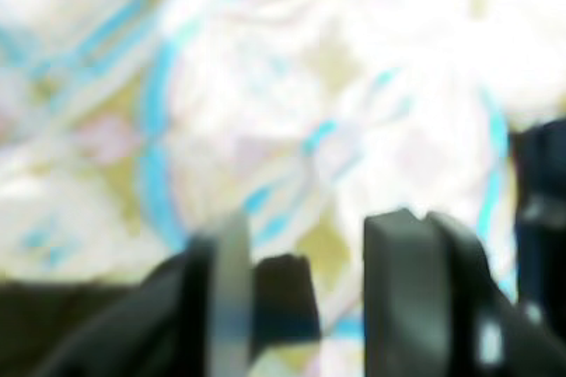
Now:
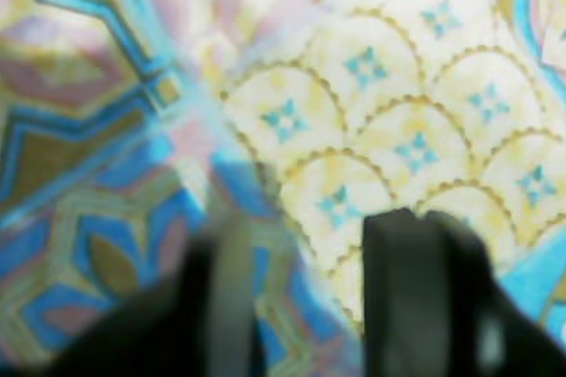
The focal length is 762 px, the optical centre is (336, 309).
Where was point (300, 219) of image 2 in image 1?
out of view
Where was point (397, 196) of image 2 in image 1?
out of view
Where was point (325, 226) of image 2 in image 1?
out of view
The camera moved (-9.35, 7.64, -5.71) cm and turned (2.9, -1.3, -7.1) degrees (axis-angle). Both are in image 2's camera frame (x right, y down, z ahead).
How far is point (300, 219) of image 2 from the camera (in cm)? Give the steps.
Same point in image 1: out of view, so can't triangulate
Estimated depth: about 21.2 cm
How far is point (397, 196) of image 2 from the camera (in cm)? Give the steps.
Same point in image 1: out of view, so can't triangulate
Estimated depth: about 22.0 cm
